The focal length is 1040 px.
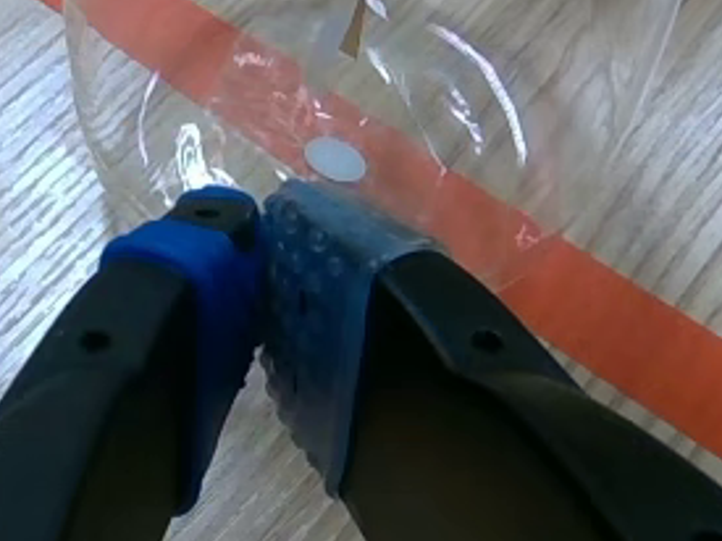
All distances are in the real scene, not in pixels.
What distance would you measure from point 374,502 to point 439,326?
0.096ft

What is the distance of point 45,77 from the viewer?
0.670ft

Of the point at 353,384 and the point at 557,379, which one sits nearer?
the point at 557,379

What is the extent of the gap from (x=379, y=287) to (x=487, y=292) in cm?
1.2

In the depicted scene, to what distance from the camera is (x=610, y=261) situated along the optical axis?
19.4 cm

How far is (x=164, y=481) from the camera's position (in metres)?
0.121

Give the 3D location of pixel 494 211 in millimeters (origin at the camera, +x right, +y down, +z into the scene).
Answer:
(24, -11, 195)

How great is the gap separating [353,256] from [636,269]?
0.277ft

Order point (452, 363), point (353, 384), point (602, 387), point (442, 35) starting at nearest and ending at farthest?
point (452, 363), point (353, 384), point (602, 387), point (442, 35)

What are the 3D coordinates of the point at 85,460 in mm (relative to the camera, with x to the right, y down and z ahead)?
(-24, 16, 87)

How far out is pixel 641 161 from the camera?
206mm

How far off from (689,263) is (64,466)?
0.453 ft

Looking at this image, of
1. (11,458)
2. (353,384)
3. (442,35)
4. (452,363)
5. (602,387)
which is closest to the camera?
(11,458)

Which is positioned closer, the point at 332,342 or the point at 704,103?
the point at 332,342

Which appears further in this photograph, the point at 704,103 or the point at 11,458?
the point at 704,103

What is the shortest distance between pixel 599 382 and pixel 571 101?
0.196 ft

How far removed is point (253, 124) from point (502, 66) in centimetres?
5.2

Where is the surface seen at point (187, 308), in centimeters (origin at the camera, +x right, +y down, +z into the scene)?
(-2.0, 0.5, 12.1)

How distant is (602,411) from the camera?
0.101 metres

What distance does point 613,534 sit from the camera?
87 mm

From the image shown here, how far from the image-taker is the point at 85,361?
102mm

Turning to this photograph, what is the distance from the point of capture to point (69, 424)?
0.092 meters

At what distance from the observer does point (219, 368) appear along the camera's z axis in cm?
13.5
